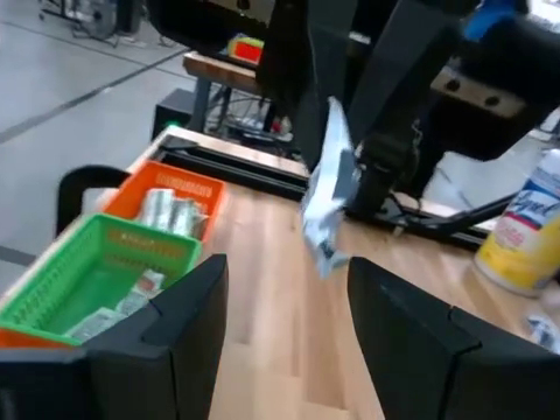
Is it true that the green basket near (86, 278) is anywhere but the left half of the image?
Answer:
No.
To reach the orange basket near (193, 186) from the image centre, should the gripper move away from or towards the image's left edge?
Answer:
Towards.
If the orange basket near (193, 186) gets towed away from the middle of the image, which side goes last, right or left?
Answer:
Right.
